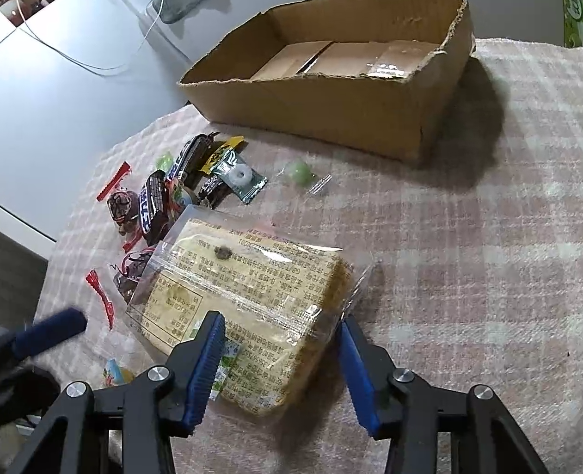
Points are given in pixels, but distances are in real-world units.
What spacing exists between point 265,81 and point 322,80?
0.150 ft

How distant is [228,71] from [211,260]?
0.843 ft

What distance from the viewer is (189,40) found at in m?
0.628

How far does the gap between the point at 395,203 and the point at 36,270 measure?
22.73 inches

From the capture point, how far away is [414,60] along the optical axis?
0.198m

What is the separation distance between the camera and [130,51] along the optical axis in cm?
53.7

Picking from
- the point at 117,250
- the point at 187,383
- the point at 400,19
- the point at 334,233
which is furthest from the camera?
the point at 117,250

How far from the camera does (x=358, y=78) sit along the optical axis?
0.397 feet

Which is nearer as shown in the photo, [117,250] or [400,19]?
[400,19]

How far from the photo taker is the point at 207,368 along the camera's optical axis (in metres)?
0.083

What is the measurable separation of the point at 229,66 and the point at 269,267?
278 millimetres

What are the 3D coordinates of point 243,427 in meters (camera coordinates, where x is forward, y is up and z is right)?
(0.125, -0.101, -0.024)

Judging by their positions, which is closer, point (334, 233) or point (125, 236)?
point (334, 233)

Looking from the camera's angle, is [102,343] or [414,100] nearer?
[414,100]

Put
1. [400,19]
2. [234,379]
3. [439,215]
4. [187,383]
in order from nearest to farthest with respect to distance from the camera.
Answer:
[187,383]
[234,379]
[439,215]
[400,19]

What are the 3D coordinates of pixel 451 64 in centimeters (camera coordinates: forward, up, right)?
(12.4, 10.0, 9.3)

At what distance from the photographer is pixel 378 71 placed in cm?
20.7

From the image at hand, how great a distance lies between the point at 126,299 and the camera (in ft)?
0.541

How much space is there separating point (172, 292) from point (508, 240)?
0.599ft

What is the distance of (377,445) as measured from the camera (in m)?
0.097

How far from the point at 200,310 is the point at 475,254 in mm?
140

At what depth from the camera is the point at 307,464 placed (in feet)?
0.338

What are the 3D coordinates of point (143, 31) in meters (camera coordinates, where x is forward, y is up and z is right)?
(0.561, 0.581, -0.400)
